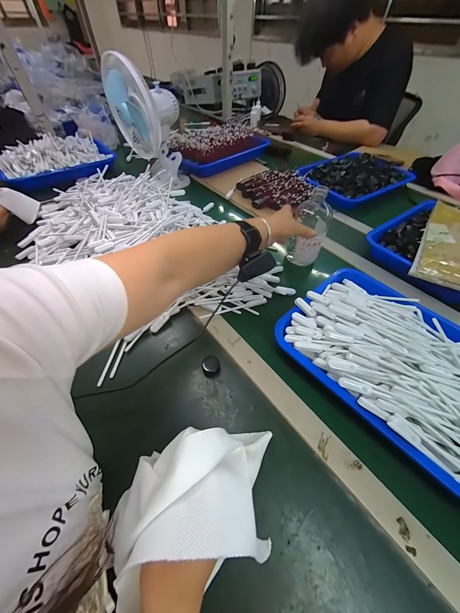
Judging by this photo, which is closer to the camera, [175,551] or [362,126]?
[175,551]

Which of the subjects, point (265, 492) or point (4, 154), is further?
point (4, 154)

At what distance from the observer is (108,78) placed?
0.574 meters

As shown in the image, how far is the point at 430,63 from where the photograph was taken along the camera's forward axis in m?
1.452

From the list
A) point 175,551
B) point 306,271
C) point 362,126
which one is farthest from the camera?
point 362,126

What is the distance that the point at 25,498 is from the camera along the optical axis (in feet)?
0.573

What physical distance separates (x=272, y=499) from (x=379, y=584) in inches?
4.97

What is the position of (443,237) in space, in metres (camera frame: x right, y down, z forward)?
(0.485, -0.156, 0.521)

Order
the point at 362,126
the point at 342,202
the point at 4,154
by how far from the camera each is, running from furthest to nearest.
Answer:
1. the point at 362,126
2. the point at 4,154
3. the point at 342,202

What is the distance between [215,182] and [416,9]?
218.8 centimetres

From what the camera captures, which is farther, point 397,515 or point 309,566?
point 397,515

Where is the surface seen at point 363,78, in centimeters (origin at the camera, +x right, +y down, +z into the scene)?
(58.8, -100.8, 101.4)

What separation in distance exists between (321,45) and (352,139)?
0.382 metres

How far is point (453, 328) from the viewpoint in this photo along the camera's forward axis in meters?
0.412

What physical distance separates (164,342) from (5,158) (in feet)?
3.118

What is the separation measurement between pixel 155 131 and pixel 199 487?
78.1cm

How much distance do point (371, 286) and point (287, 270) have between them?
19.1 cm

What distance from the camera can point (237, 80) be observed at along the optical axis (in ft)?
4.381

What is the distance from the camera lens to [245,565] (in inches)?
9.65

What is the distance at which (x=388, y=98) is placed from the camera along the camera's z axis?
1026 millimetres

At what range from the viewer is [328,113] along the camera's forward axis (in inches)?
46.36

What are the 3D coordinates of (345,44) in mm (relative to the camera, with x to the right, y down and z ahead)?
(479, -1088, 953)

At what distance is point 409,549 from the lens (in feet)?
0.850
